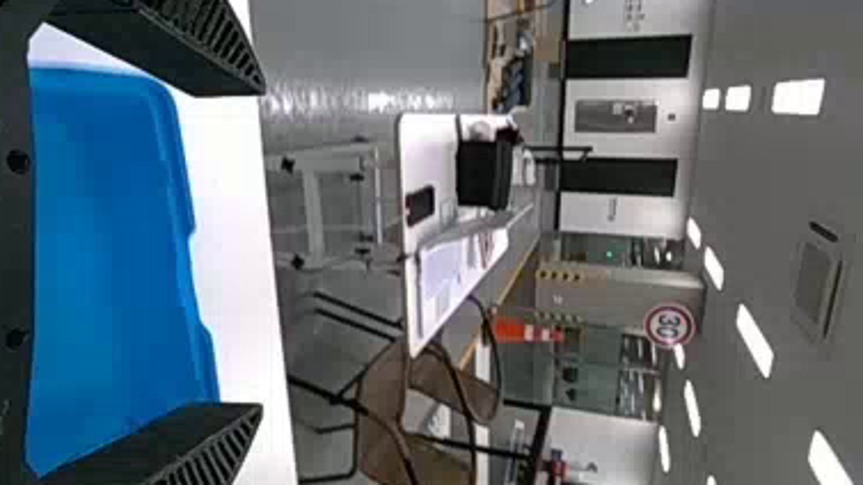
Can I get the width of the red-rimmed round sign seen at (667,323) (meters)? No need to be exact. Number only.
0.46

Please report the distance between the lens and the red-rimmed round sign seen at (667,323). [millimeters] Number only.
4767

